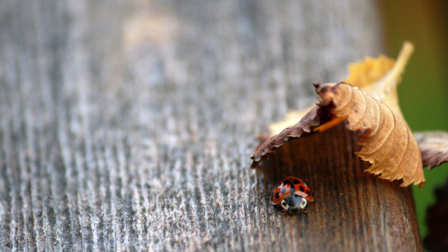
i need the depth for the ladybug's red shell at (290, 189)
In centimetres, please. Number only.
9.0
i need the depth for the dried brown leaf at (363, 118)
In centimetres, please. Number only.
9.1
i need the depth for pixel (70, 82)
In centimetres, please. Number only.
12.4
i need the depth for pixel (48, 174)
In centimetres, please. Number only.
10.8
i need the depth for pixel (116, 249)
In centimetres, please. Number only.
9.2
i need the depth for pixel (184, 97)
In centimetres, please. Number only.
11.9
